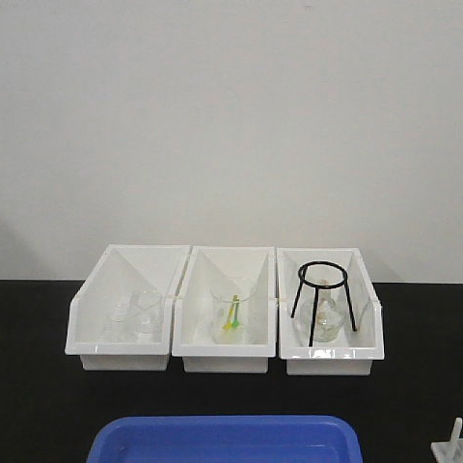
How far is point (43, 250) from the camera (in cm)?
97.9
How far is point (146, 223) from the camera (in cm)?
93.8
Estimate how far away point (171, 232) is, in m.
0.95
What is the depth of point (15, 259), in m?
0.98
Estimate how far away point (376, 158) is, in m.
0.88
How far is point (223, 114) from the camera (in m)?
0.85
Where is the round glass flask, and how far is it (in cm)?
(330, 303), 80.8 cm
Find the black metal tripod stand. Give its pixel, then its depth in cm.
(330, 262), 88.2 cm
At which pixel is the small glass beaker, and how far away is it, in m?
(129, 313), 0.875 m
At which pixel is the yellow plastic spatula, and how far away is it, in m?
(229, 324), 0.823 m
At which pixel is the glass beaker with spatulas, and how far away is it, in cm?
(231, 321), 81.9 cm
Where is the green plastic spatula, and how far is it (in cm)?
(235, 323), 83.0 cm
